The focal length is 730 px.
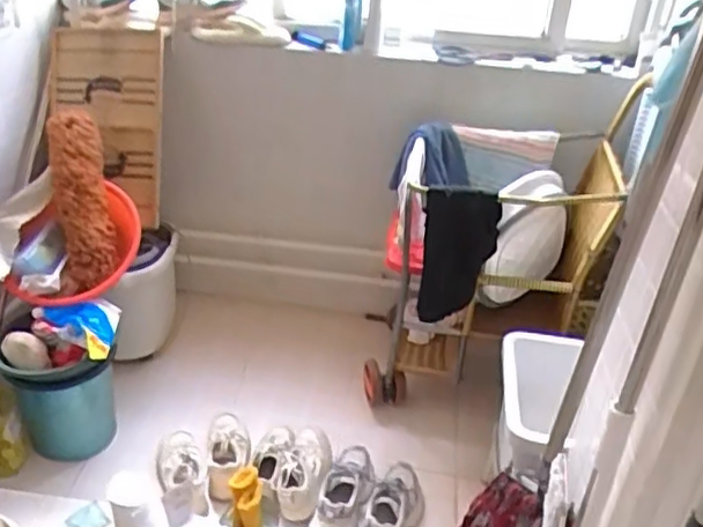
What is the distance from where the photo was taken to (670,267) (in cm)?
80.5

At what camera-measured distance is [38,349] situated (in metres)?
1.433

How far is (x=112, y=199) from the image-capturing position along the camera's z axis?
1.478 m

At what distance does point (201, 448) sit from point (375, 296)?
0.513 metres

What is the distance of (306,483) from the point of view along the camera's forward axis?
1456mm

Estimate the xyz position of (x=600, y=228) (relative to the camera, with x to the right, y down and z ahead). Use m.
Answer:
(0.412, -0.058, 1.229)

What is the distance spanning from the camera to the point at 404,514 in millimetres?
1418

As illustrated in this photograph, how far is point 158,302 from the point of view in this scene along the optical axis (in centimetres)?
166.3

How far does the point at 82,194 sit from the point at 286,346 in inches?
22.91

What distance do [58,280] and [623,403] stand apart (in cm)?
106.7

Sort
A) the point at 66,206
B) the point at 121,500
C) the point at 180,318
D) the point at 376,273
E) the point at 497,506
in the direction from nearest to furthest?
the point at 497,506, the point at 121,500, the point at 66,206, the point at 376,273, the point at 180,318

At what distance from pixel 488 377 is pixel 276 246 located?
53.4cm

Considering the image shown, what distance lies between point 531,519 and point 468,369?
46.2cm

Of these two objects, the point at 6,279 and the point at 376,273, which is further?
the point at 376,273

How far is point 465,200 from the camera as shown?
44.03 inches

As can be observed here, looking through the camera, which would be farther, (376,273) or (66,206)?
(376,273)

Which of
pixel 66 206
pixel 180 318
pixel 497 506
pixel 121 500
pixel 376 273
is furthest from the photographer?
pixel 180 318

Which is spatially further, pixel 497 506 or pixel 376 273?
pixel 376 273

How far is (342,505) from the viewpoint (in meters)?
1.432

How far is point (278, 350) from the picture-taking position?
1.739 metres

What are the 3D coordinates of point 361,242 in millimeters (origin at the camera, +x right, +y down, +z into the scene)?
(20, -45, 1544)

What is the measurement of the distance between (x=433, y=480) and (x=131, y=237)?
824 mm

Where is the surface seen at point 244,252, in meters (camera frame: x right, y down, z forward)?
(-0.243, -0.025, 1.657)
